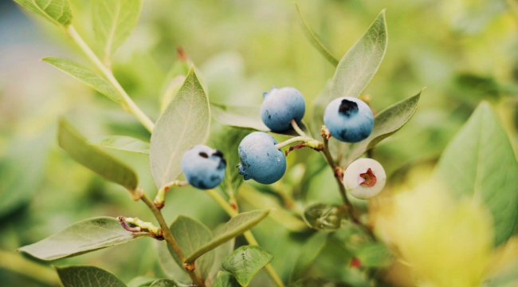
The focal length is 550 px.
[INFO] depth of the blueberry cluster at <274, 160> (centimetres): 14
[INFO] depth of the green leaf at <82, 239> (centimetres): 14
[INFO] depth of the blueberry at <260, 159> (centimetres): 14
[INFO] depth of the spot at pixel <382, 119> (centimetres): 14
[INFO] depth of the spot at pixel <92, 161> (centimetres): 12
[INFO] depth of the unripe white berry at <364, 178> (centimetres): 14
